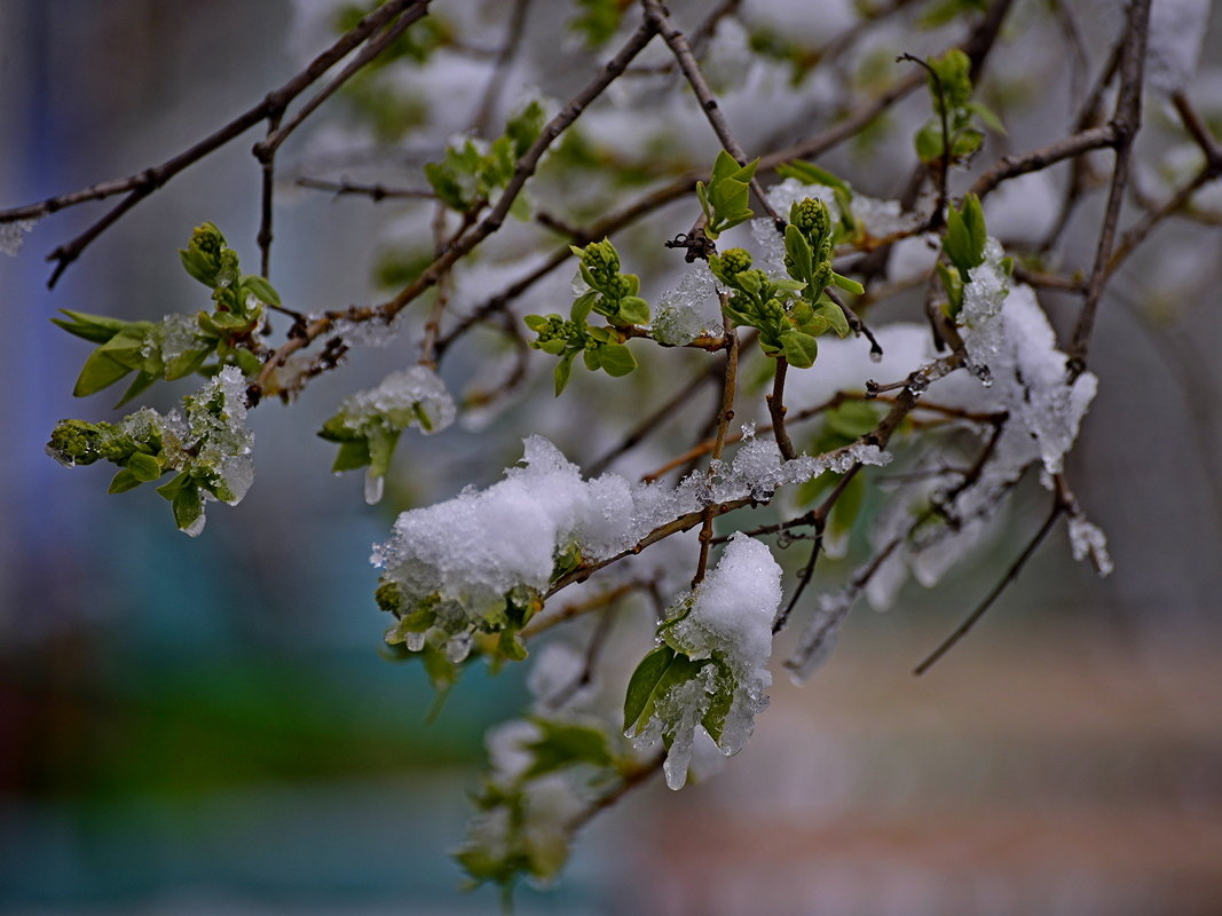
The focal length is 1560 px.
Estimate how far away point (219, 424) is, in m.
0.35
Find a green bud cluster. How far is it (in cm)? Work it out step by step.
Location: (953, 111)
Opposite edges: (951, 162), (954, 48)
Size in pixels = √((954 - 951)² + (162 - 48)²) = 114 px
Physical size ≈ 3.2 cm
Depth = focal length × physical size / size in pixels = 1560 × 3.2 / 114 = 43.8 cm
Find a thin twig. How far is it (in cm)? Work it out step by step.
Location: (487, 222)
Opposite edges: (255, 384), (652, 36)
Size in pixels = √((652 - 255)² + (384 - 36)²) = 528 px
Physical size ≈ 13.7 cm
Depth = focal length × physical size / size in pixels = 1560 × 13.7 / 528 = 40.5 cm
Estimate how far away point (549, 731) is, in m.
0.49
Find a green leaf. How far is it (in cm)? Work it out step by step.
Location: (656, 682)
Opposite edges: (623, 721), (682, 655)
Size in pixels = √((682 - 623)² + (721 - 655)²) = 89 px
Physical size ≈ 1.9 cm
Depth = focal length × physical size / size in pixels = 1560 × 1.9 / 89 = 33.3 cm
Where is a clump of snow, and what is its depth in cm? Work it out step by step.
Location: (566, 520)
Opposite edges: (376, 565), (877, 447)
Size in pixels = √((877 - 376)² + (565 - 447)²) = 515 px
Physical size ≈ 11.3 cm
Depth = focal length × physical size / size in pixels = 1560 × 11.3 / 515 = 34.2 cm
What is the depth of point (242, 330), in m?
0.38
